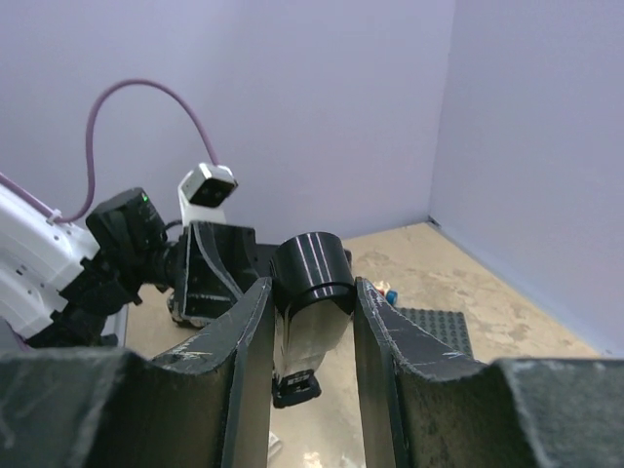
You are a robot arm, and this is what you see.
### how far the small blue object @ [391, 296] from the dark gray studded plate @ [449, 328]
Looks like 4.4 inches.

